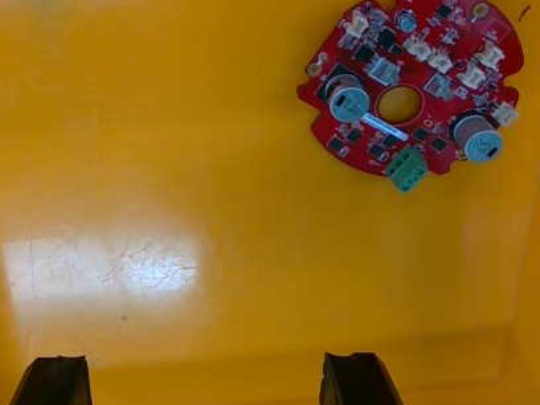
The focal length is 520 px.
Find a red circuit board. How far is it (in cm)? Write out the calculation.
Location: (459, 28)
Edge pixels: (326, 148), (498, 10)
Span in pixels = √((498 − 326)² + (148 − 10)²) = 221 px
Physical span ≈ 9.0 cm
Distance = focal length × physical span ÷ span in pixels = 520 × 9.0 ÷ 221 = 21.2 cm
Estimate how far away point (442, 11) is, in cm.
20.7
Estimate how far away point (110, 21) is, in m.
0.216
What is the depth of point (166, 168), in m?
0.244
